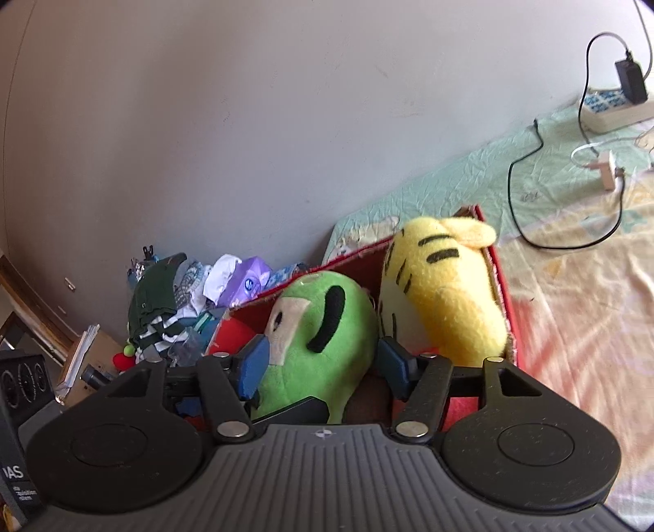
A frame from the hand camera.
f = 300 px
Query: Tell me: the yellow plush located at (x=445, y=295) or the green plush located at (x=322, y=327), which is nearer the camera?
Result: The yellow plush is in front.
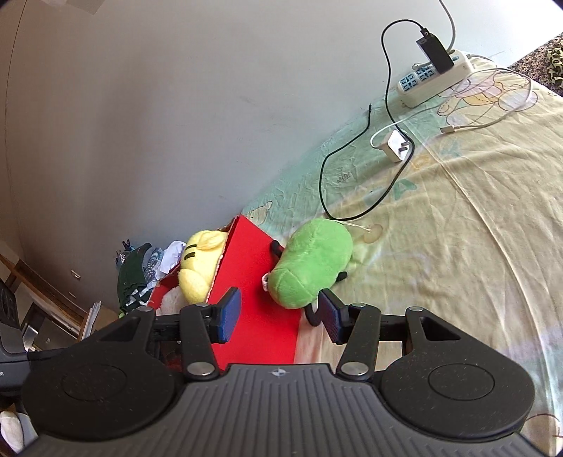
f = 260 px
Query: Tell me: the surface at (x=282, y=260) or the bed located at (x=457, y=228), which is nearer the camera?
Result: The bed located at (x=457, y=228) is in front.
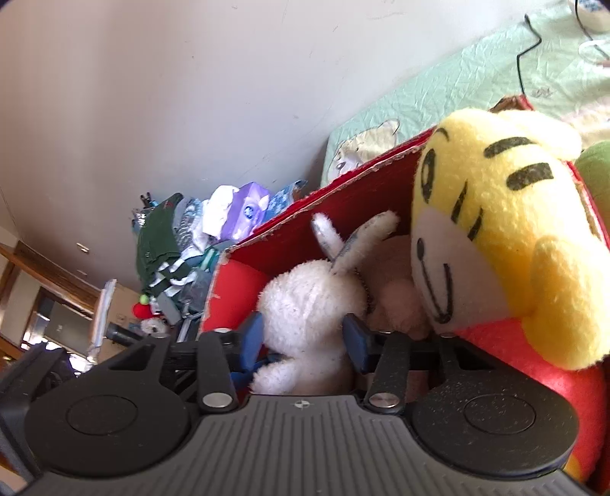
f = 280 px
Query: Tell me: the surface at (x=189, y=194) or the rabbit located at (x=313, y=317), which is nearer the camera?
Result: The rabbit located at (x=313, y=317) is in front.
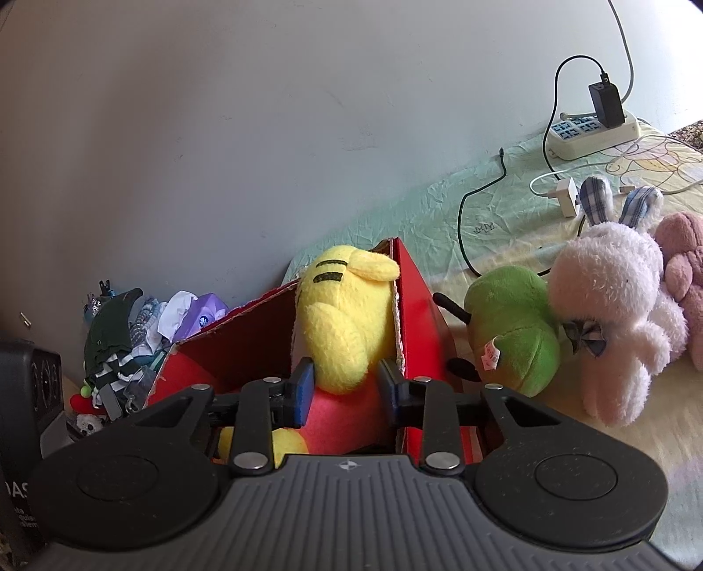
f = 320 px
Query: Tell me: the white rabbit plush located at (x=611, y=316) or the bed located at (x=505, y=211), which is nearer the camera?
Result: The white rabbit plush is in front.
